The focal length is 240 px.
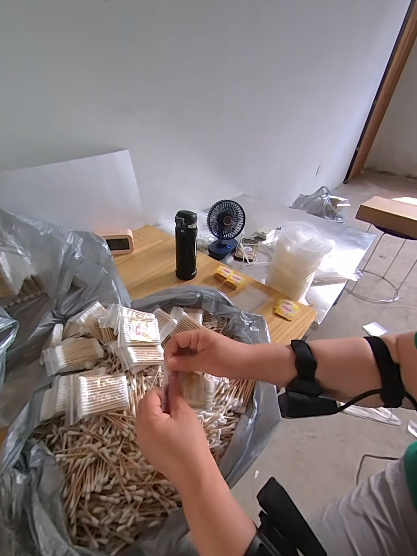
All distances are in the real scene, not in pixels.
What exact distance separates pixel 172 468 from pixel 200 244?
2.725 ft

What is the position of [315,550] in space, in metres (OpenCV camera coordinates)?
(0.104, 0.263, 0.232)

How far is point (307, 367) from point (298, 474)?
0.731 metres

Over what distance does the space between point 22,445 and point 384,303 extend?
5.743ft

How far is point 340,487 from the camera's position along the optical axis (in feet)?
2.566

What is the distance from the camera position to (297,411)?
314 mm

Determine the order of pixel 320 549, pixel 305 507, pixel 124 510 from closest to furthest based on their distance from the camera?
1. pixel 320 549
2. pixel 124 510
3. pixel 305 507

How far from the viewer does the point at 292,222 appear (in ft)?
4.546

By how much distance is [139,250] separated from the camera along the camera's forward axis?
90.0cm

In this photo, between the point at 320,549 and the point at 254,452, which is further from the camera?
the point at 254,452

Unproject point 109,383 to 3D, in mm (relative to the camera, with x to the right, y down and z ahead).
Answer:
(-160, 171, 388)

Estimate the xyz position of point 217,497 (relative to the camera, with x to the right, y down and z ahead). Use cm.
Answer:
(1.0, 22.3, 24.4)

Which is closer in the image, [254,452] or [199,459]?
[199,459]

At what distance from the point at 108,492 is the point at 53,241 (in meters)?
0.512

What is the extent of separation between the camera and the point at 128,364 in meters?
0.405

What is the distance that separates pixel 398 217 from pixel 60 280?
1538 millimetres

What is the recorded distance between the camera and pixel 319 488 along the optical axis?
2.552 ft

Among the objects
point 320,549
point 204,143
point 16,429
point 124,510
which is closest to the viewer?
point 320,549

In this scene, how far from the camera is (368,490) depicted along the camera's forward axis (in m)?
0.347

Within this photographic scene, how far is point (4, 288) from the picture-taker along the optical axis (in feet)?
1.829

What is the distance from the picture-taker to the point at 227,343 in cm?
34.1

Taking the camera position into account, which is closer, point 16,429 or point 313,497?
point 16,429

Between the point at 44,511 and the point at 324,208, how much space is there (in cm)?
201.8
